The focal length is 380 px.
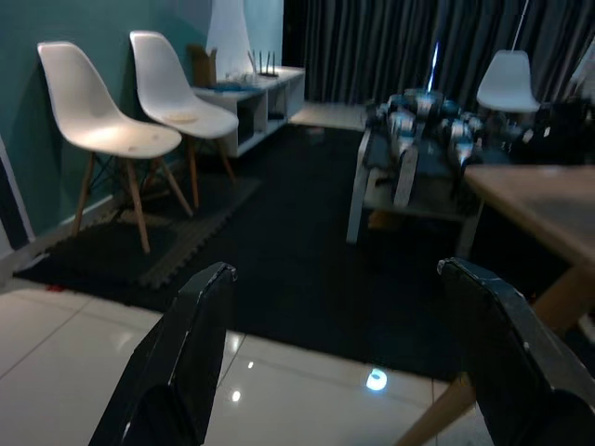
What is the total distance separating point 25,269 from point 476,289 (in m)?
1.60

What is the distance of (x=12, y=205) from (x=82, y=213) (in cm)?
23.9

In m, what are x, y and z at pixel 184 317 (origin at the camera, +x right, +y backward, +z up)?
(-0.025, -0.080, -0.020)

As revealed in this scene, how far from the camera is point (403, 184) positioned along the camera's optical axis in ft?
3.92

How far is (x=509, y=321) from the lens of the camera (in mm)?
76

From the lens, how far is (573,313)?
475 mm

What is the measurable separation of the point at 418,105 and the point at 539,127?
490 mm

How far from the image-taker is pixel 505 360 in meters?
0.07

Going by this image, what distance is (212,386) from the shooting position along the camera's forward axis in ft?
0.26

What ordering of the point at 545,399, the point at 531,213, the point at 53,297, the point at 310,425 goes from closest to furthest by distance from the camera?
the point at 545,399 → the point at 531,213 → the point at 310,425 → the point at 53,297

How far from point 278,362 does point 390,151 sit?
844 mm

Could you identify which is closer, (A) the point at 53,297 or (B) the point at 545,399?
(B) the point at 545,399

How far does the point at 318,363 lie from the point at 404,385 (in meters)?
0.24

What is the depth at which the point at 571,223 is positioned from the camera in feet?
1.32

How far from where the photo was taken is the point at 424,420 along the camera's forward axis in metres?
0.71

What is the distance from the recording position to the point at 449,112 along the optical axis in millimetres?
1534

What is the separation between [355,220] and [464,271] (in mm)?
1505

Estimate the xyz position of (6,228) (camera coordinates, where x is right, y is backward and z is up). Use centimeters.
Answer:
(-99.6, -126.8, -2.2)

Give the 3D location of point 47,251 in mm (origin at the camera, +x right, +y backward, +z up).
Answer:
(-955, -1411, -112)

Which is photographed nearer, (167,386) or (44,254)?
(167,386)

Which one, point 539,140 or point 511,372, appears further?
point 539,140

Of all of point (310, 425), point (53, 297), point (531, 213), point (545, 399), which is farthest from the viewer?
point (53, 297)

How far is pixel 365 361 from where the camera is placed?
108.8 centimetres
